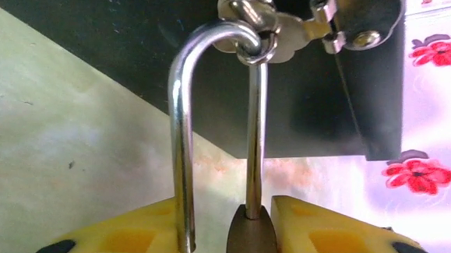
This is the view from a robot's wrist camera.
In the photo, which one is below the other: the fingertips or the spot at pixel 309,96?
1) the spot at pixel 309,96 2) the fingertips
2)
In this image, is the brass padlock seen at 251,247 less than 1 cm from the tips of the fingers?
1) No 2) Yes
1)
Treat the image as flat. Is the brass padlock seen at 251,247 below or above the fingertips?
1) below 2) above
1)
